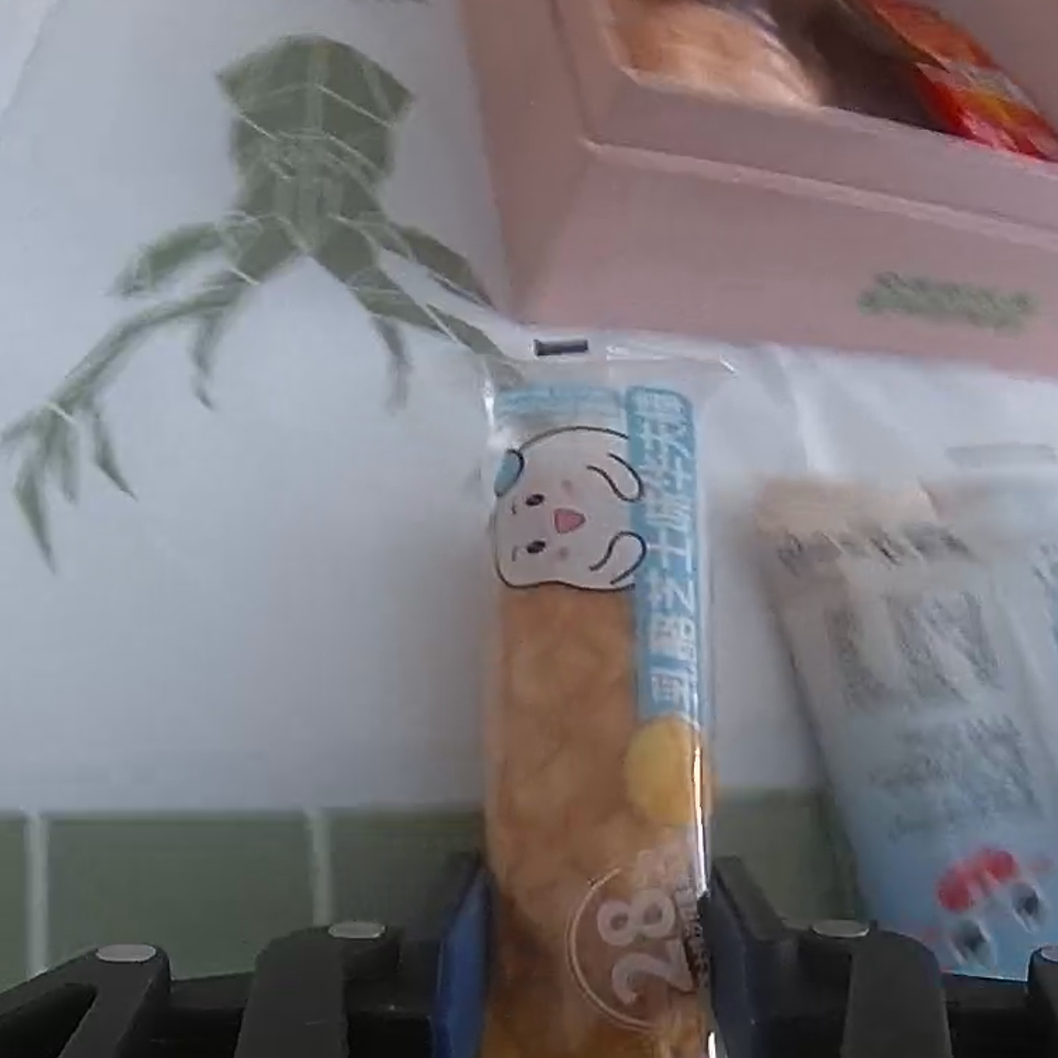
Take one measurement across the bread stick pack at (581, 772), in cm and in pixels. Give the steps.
Physical span ≈ 3.0 cm
Endpoints: (487, 775), (707, 769)
Apparent span = √((707 - 487)² + (775 - 769)²) = 220 px
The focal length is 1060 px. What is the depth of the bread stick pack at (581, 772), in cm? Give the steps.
Depth = focal length × physical span / apparent span = 1060 × 3.0 / 220 = 14.5 cm
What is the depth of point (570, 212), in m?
0.189
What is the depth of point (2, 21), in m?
0.222
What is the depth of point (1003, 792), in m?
0.181
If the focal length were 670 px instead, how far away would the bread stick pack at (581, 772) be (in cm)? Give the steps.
Depth = focal length × physical span / apparent span = 670 × 3.0 / 220 = 9.1 cm
